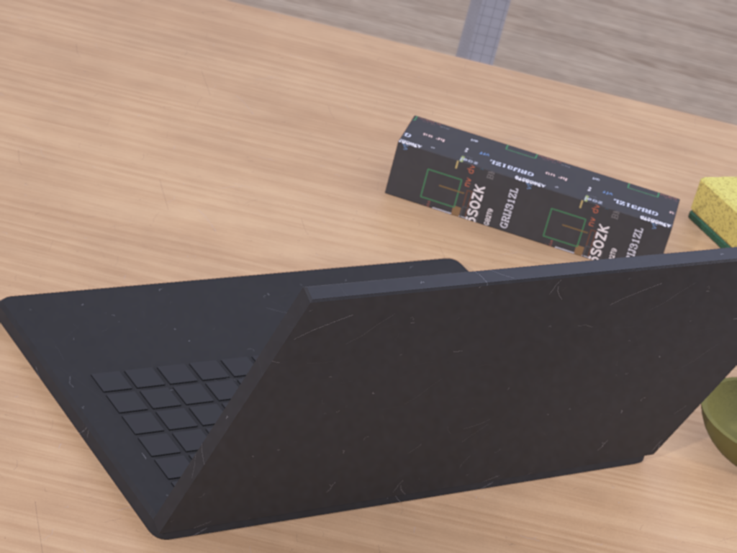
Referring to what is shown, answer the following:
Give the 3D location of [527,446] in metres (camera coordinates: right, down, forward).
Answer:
(0.081, 0.086, 1.064)

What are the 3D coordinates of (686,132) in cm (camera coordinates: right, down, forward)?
(23.9, -10.8, 157.5)

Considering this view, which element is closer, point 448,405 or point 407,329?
point 407,329

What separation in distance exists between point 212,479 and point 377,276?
0.309 metres

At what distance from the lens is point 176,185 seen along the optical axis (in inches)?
51.49

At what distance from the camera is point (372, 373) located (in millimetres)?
925

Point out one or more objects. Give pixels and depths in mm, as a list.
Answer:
- laptop [377,379]: 932 mm

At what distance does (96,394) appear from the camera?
41.73 inches

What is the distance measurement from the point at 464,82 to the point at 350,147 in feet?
0.582

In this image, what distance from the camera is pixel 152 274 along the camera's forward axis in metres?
1.204

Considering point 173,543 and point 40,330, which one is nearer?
point 173,543

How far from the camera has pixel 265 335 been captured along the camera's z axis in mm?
1149

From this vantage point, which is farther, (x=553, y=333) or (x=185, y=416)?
(x=185, y=416)

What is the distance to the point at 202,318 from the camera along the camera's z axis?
3.772ft

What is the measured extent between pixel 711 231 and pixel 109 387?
512mm

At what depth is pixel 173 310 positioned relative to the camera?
1150mm

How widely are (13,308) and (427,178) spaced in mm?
339

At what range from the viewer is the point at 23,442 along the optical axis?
103.1 cm
